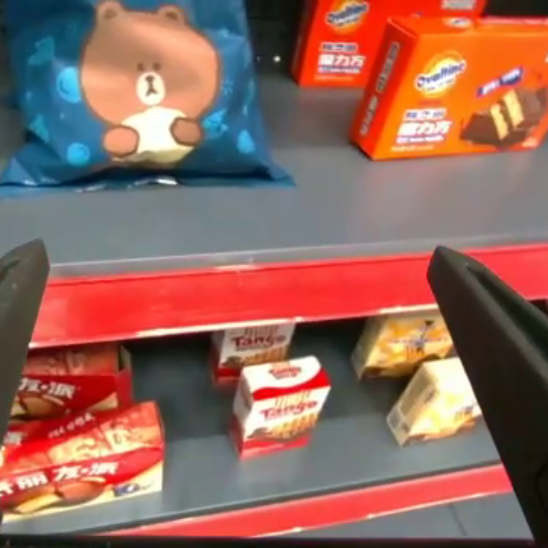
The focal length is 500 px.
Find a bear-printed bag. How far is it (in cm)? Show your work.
Pixel: (136, 73)
Opposite edges: (17, 98), (256, 98)
Size in pixels = 256 − 17 = 239 px
Physical size ≈ 16.1 cm
Distance from the camera = focal length × physical size / size in pixels = 500 × 16.1 / 239 = 33.7 cm
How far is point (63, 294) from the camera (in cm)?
30.8
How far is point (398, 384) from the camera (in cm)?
76.7
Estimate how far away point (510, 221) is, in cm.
37.9
